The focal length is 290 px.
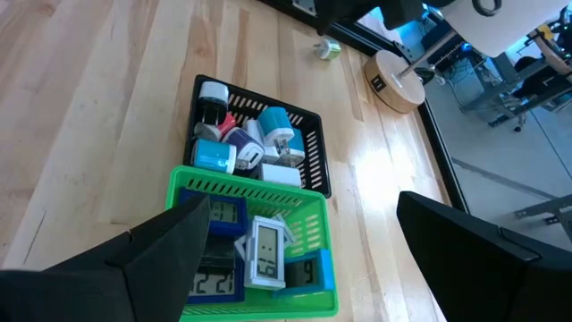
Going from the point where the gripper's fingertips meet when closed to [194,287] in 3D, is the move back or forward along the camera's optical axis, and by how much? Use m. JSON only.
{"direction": "forward", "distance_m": 0.127}

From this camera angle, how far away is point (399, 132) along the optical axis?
548mm

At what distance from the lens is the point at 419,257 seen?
0.312 ft

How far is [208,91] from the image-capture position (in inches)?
11.21

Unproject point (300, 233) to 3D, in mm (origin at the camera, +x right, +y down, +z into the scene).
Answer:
(17, 76, 301)

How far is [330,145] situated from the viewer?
431mm

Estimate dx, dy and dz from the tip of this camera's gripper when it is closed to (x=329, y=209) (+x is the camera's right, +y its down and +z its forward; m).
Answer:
(0.047, 0.045, 0.263)

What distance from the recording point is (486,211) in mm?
2358

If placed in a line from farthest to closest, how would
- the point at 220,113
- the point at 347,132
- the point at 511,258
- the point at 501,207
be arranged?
the point at 501,207, the point at 347,132, the point at 220,113, the point at 511,258

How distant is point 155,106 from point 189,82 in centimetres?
5.9

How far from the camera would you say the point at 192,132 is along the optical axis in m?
0.276

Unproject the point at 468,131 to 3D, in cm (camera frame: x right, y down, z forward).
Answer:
(186.7, -28.8, 293.4)

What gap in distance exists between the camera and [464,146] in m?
2.717

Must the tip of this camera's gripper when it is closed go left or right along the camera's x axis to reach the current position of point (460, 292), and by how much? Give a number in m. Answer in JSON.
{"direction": "right", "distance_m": 0.036}

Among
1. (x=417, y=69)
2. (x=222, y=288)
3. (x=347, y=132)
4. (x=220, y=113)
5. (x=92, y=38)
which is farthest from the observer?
(x=417, y=69)

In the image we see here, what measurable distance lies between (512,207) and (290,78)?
119.82 inches

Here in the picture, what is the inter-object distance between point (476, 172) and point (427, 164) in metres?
2.511

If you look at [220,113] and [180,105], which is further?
[180,105]

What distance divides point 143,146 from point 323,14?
267 millimetres

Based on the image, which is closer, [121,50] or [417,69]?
[121,50]

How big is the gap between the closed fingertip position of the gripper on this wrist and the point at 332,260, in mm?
174

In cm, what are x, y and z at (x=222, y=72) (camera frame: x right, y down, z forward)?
(-8.2, -11.5, 38.9)

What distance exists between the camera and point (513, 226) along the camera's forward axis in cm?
245.2

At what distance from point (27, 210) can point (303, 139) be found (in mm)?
269

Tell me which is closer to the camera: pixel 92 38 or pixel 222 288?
pixel 222 288

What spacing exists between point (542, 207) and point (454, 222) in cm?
326.1

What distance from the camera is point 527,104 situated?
304.5cm
